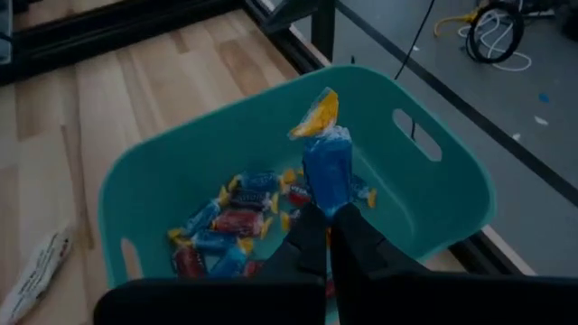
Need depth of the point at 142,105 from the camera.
315 mm.
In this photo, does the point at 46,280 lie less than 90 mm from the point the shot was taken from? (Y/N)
N.
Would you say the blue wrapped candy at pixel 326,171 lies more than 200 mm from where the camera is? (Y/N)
N.
